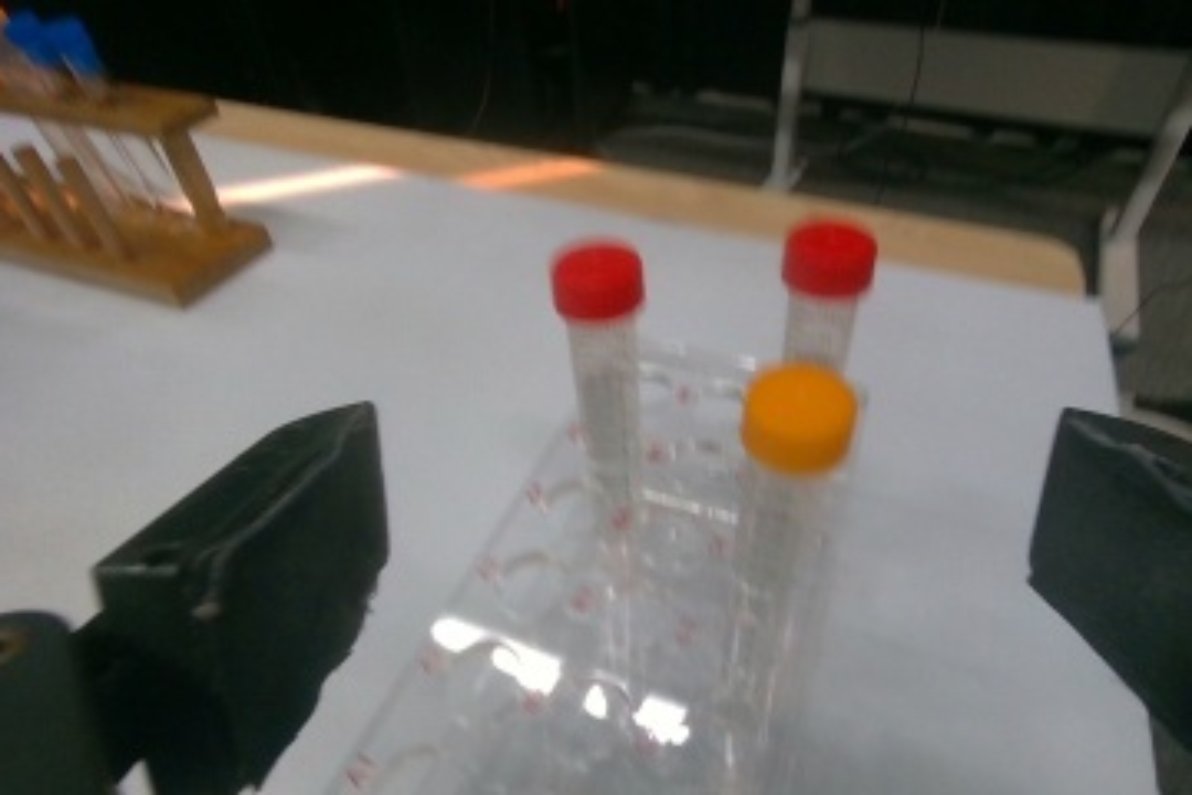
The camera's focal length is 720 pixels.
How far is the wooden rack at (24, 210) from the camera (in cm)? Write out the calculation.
Actual size ≈ 9.8 cm
Edges: (83, 279), (111, 92)
Apparent size = sqrt((111 - 83)^2 + (279 - 92)^2) = 189 px
Depth = focal length * actual size / apparent size = 720 * 9.8 / 189 = 37.3 cm
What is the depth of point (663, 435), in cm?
20.3
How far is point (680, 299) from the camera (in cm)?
36.9
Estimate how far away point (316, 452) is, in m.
0.073
